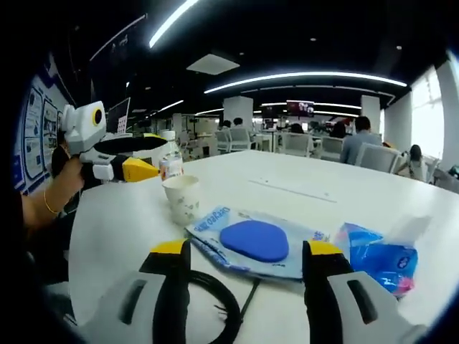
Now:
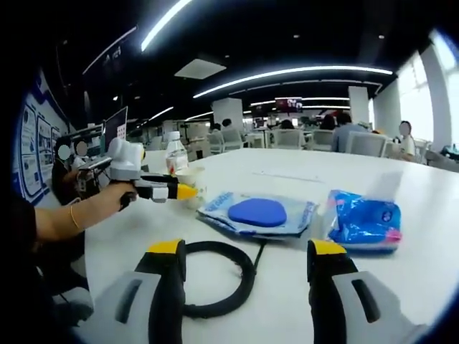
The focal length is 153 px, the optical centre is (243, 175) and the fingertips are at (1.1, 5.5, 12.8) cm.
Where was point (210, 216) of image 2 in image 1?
[199, 239]
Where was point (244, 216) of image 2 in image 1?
[238, 243]
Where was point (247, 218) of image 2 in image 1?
[241, 248]
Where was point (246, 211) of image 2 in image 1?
[241, 238]
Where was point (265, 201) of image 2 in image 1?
[265, 225]
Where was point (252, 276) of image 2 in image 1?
[238, 324]
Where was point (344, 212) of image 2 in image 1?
[360, 256]
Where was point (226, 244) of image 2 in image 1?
[213, 277]
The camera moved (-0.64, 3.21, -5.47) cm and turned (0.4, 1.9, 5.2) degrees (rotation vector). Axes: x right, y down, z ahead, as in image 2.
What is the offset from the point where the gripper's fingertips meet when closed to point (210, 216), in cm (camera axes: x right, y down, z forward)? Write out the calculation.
In image 1: (199, 239)
Lens distortion: too large to triangulate
Depth ≈ 27.6 cm
Right of the camera ≈ -6.2 cm
Down from the camera ≈ 7.8 cm
Offset = (right, down, depth) - fingertips = (-6.2, 7.8, 27.6) - (1.1, 5.5, 12.8) = (-7.3, 2.3, 14.8) cm
Would the fingertips close on that exact spot? no
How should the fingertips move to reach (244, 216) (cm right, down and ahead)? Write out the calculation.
In image 1: (238, 243)
Lens distortion: too large to triangulate
Depth ≈ 26.5 cm
Right of the camera ≈ 0.3 cm
Down from the camera ≈ 7.3 cm
Offset = (right, down, depth) - fingertips = (0.3, 7.3, 26.5) - (1.1, 5.5, 12.8) = (-0.8, 1.8, 13.7) cm
Would the fingertips close on that exact spot? no
